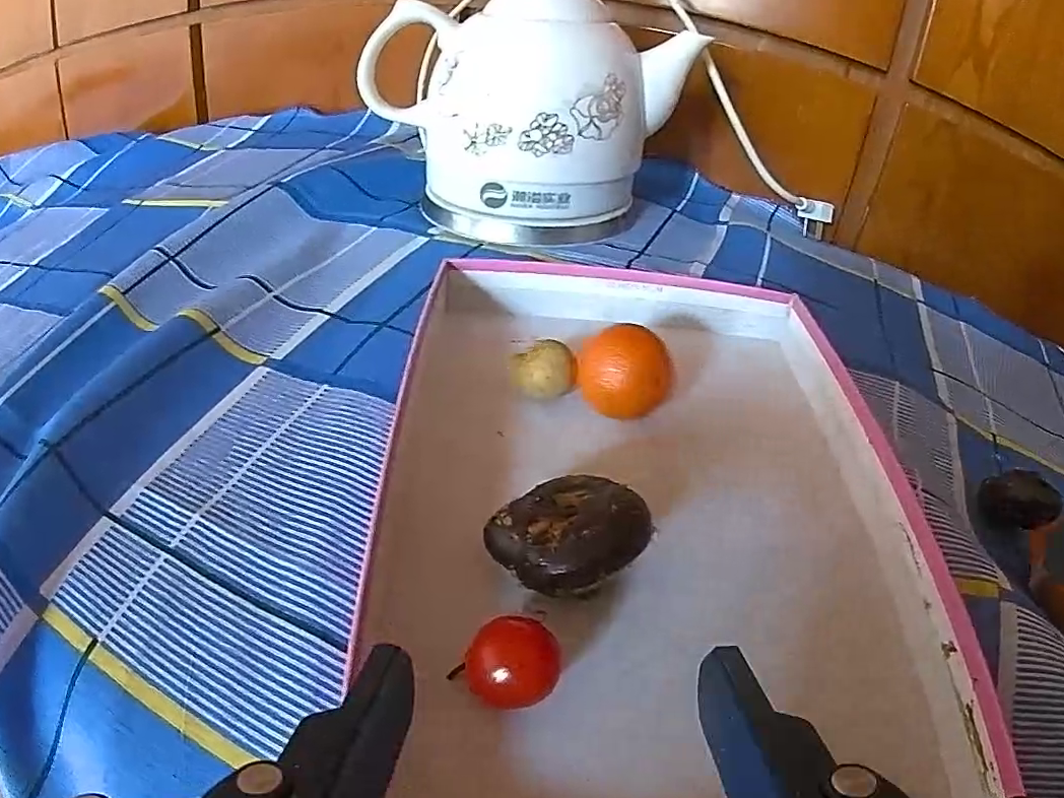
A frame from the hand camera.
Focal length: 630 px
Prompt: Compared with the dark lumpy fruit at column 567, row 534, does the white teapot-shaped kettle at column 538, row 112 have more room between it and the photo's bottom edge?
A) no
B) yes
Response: B

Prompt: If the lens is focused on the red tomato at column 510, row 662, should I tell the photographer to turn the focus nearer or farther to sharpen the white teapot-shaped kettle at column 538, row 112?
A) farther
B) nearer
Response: A

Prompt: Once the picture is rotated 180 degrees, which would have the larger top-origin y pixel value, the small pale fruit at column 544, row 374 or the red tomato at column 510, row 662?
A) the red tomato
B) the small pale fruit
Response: B

